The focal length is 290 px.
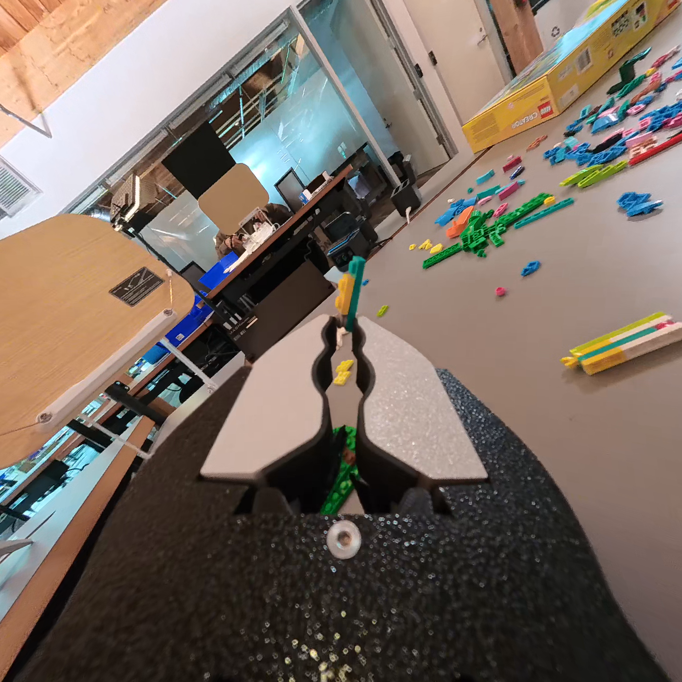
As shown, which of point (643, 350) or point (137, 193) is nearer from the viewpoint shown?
point (643, 350)

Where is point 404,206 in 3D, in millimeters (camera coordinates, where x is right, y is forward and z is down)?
(134, 600, -281)

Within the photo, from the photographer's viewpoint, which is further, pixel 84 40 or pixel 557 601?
pixel 84 40

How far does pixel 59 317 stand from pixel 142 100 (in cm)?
394.0

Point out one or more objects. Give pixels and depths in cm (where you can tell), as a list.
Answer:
- grey table (518, 423)
- teal strip (356, 292): 12.1 cm

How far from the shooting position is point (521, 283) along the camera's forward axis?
0.228 metres

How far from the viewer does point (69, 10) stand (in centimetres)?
258.1

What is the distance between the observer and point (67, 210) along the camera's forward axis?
3082mm

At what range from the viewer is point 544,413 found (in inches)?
5.78

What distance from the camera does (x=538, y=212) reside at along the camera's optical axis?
27.8 centimetres

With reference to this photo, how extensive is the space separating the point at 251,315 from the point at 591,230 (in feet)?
1.928

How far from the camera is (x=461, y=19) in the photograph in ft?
11.844

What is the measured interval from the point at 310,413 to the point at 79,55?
448.8 cm

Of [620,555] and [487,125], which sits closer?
[620,555]

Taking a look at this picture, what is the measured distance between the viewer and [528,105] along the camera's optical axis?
46.4cm

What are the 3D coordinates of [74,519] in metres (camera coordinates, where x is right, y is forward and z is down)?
(-0.382, 0.409, 0.256)

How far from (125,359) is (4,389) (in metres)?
0.117

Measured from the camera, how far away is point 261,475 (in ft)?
0.207
